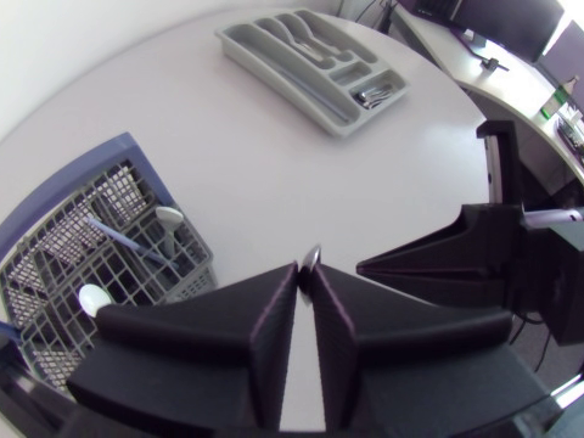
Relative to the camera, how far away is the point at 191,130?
1.352 feet

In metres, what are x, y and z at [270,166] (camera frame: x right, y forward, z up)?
(-0.032, 0.410, 0.079)

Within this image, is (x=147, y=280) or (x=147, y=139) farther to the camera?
(x=147, y=139)

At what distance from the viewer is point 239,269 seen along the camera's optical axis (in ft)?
1.111

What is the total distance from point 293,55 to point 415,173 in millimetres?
327

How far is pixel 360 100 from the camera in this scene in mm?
496

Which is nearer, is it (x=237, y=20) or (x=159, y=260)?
(x=159, y=260)

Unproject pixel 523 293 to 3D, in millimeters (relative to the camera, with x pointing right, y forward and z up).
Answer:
(121, 104, -43)

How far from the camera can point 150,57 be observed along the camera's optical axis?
47.5 centimetres

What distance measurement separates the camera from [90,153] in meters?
0.137

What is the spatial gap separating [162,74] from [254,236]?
1.277ft

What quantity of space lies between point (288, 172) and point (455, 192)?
12.73 inches

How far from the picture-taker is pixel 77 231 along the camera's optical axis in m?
0.205

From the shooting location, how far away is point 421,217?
422 mm

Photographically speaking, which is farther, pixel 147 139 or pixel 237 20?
pixel 237 20

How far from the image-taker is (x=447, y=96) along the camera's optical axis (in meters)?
0.611

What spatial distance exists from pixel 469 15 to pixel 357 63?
29.79 inches
